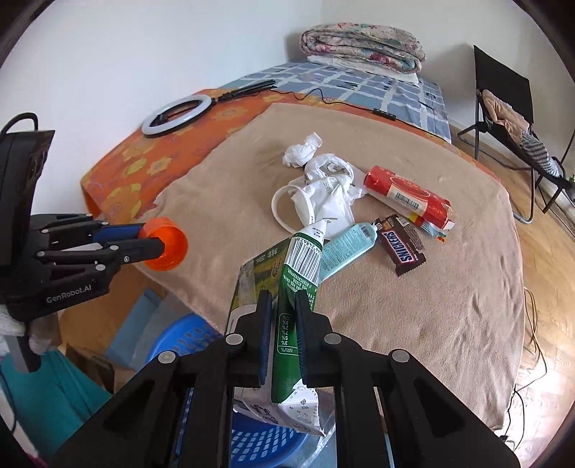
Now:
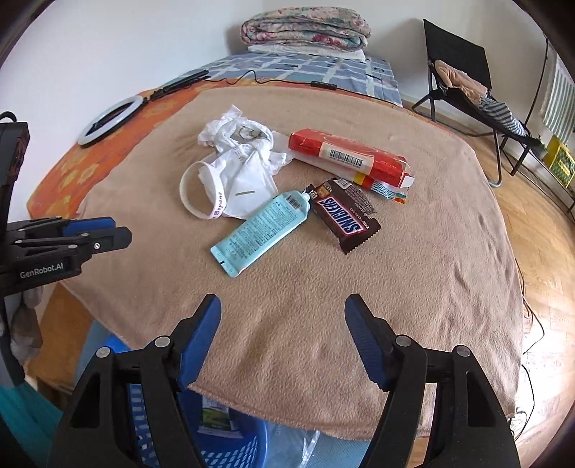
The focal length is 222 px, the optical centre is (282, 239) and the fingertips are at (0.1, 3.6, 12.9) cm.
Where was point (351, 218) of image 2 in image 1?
[406, 250]
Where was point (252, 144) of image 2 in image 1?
[337, 178]
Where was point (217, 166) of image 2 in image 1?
[307, 191]
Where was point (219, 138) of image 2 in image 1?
[311, 169]
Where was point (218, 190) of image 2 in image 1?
[311, 214]
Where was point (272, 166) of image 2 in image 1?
[350, 198]
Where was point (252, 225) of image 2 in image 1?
[334, 246]
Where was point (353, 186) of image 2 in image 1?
[410, 224]
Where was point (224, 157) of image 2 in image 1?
[314, 186]
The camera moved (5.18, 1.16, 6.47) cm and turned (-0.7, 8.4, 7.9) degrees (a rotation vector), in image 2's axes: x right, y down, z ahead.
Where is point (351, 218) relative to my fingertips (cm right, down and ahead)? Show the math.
In image 1: (406, 250)
Lens distortion: too large to triangulate
Estimated depth ≈ 19.0 cm
Right of the camera ≈ 6.2 cm
Down from the camera ≈ -1.9 cm
From the fingertips = (right, down, depth) - fingertips = (6.2, -1.9, 19.0) - (0.1, 3.6, 12.9) = (6.1, -5.5, 6.1) cm
Between the fingers? no
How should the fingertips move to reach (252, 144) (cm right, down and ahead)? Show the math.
In image 1: (337, 178)
Lens distortion: too large to triangulate
Estimated depth ≈ 22.2 cm
Right of the camera ≈ -3.3 cm
Down from the camera ≈ -10.2 cm
From the fingertips = (right, down, depth) - fingertips = (-3.3, -10.2, 22.2) - (0.1, 3.6, 12.9) = (-3.4, -13.8, 9.3) cm
Between the fingers? no
